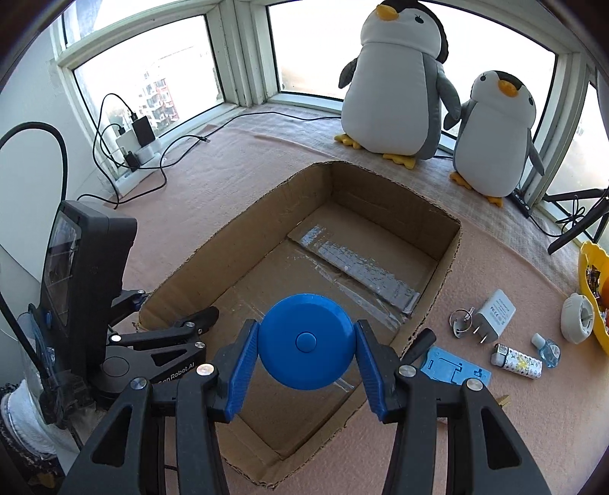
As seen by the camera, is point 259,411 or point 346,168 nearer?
point 259,411

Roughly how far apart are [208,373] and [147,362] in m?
0.07

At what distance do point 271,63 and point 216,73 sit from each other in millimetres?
157

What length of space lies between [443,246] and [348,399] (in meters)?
0.17

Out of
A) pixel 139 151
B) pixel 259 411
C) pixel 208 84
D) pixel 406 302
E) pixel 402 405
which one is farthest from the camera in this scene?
pixel 208 84

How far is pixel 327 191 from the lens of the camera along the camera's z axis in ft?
0.91

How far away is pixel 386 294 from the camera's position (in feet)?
0.69

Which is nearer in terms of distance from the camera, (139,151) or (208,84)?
(139,151)

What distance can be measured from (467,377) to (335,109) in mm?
551

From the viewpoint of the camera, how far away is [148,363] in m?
0.10

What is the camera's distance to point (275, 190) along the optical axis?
0.723ft

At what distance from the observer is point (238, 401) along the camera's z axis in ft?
0.23

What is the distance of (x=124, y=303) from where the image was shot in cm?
15.6

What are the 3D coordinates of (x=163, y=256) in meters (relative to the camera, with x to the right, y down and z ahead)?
(-0.187, -0.011, 0.270)

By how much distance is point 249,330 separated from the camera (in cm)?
10.4

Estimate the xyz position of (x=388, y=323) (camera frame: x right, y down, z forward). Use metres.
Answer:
(0.074, 0.053, 0.199)

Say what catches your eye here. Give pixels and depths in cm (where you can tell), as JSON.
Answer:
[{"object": "tabletop", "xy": [247, 164], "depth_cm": 36.3}, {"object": "patterned tube", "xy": [518, 362]}, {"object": "blue disc", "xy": [305, 343], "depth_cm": 10.5}, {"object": "small bottle", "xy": [546, 348]}, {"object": "blue stand", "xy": [455, 368], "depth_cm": 16.8}, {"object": "cardboard box", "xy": [445, 248]}]

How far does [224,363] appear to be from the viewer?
81 mm
